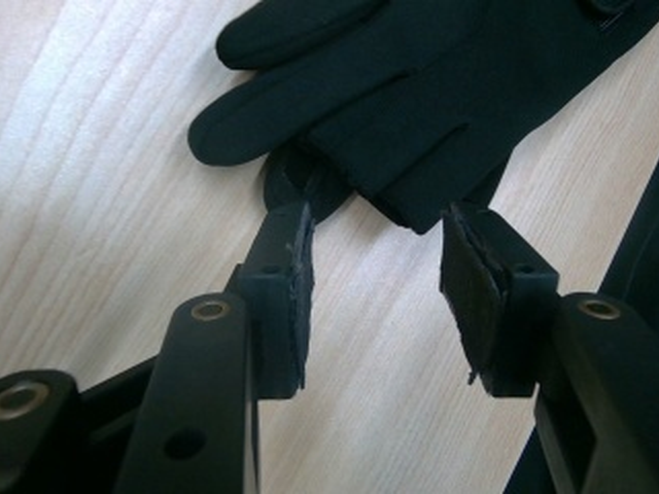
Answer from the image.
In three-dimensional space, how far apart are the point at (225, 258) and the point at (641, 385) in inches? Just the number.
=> 5.4
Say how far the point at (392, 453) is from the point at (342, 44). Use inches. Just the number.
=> 6.2
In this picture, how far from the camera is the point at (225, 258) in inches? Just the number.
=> 6.5
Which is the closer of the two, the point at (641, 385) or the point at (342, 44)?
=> point at (641, 385)
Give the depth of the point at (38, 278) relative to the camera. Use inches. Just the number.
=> 6.0
